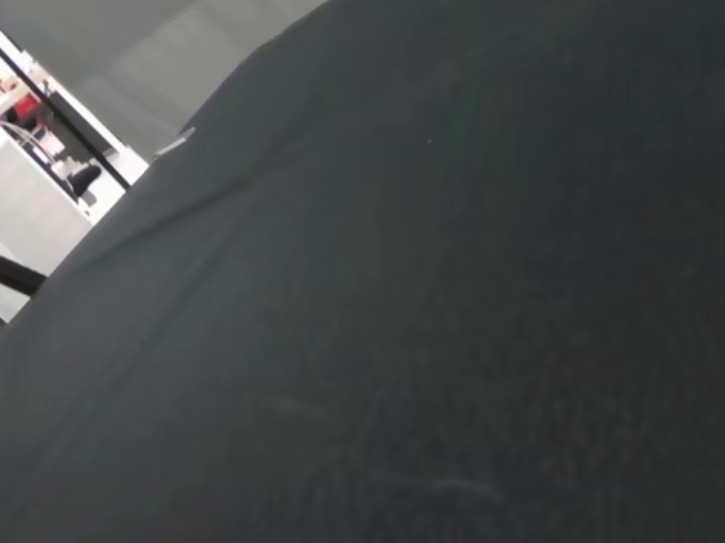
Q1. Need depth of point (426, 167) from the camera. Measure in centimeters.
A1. 37.6

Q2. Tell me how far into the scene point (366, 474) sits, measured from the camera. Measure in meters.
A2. 0.239

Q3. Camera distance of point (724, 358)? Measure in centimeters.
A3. 19.1

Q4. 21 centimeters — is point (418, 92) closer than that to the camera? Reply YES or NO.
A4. NO

